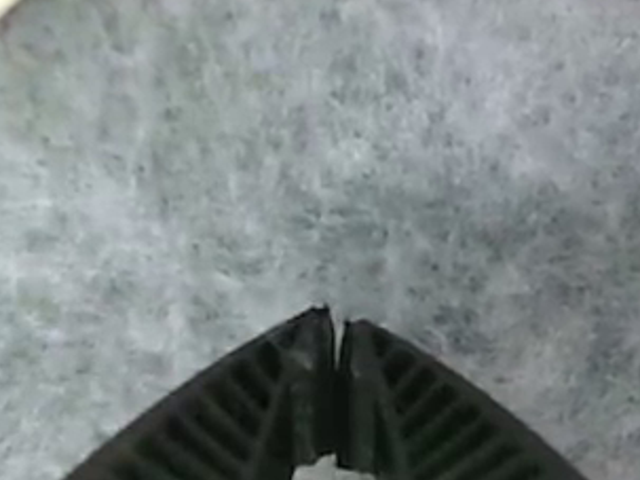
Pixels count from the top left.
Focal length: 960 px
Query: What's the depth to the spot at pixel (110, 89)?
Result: 0.125 m or so.
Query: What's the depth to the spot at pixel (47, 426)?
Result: 0.134 m or so.
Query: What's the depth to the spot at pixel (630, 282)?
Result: 0.135 m or so.
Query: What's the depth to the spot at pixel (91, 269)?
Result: 0.130 m or so.
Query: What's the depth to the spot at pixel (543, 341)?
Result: 0.136 m or so.
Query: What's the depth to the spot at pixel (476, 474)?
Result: 0.099 m or so.
